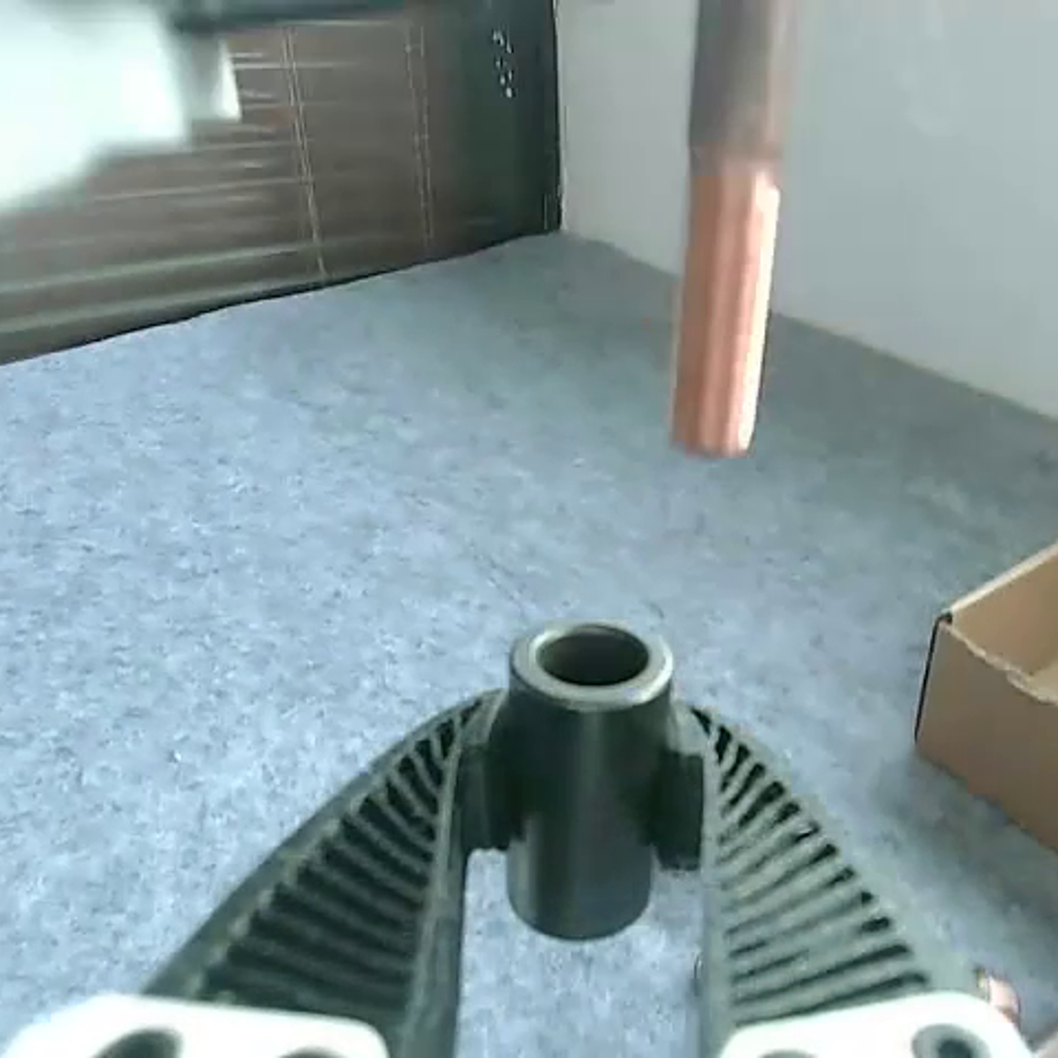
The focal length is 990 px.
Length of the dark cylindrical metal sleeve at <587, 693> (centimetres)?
3.8cm.
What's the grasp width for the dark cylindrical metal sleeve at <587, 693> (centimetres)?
1.6cm.
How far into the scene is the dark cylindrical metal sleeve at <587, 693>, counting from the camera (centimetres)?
10.8cm.
